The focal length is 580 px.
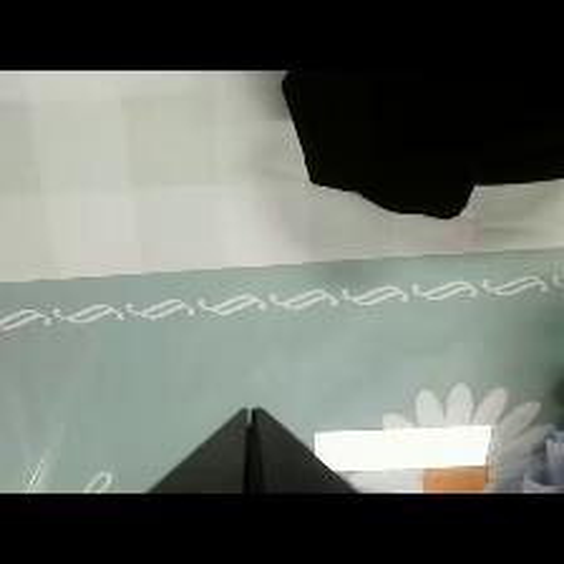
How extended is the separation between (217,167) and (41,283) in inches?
4.22

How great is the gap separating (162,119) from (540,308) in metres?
0.225

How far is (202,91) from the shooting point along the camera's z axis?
0.264 m

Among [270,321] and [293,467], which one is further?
[270,321]

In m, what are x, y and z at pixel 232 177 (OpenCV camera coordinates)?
(-0.006, -0.066, 0.280)

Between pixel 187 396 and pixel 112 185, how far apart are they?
12.2cm

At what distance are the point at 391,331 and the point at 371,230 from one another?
0.059m

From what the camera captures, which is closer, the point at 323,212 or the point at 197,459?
the point at 197,459

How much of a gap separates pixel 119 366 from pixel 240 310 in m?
0.073

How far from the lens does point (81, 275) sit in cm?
29.4

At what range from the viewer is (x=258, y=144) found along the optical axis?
0.275 m

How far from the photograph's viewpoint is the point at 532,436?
351 millimetres

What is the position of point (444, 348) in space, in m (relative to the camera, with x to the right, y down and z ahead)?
(0.112, 0.020, 0.324)

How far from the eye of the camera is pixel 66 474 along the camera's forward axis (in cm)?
33.9

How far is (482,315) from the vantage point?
1.044 feet

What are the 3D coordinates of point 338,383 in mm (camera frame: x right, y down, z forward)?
(53, 40, 328)

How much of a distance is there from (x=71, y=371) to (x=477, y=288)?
0.224 m

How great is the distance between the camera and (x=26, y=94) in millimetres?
261

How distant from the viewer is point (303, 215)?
29.0 centimetres

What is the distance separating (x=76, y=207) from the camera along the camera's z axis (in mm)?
281

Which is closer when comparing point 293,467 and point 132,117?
point 293,467
